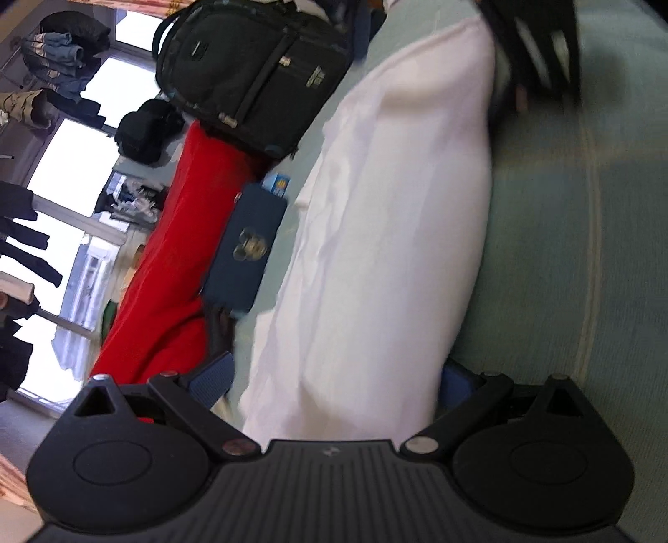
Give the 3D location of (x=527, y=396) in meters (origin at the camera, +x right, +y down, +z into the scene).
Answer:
(0.064, 0.037, 0.081)

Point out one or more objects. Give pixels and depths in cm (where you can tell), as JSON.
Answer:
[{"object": "pale green mat", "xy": [585, 251], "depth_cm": 9.1}, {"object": "black backpack", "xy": [251, 75], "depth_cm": 50.4}, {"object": "plain white garment", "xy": [397, 251]}, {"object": "bright red cloth", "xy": [167, 293], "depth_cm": 54.0}, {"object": "navy pouch", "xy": [246, 251], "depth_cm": 45.9}]

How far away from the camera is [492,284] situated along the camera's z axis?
5.03 inches

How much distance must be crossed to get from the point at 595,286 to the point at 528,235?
0.135 ft

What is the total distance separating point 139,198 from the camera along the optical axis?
1.441m

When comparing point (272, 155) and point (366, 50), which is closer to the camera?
point (366, 50)

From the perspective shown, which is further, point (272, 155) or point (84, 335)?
point (84, 335)

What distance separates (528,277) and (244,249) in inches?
16.13

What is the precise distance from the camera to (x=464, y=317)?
0.137 metres

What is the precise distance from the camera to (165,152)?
5.013 feet

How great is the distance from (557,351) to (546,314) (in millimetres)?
16

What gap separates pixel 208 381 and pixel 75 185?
109.27 inches

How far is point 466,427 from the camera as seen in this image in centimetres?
6.7

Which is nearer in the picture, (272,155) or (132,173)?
(272,155)

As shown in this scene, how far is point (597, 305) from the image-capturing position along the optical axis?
0.268 feet

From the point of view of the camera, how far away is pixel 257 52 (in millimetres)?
479

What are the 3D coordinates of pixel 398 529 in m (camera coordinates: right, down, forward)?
(0.011, 0.040, 0.037)

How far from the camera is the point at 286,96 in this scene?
1.750 feet
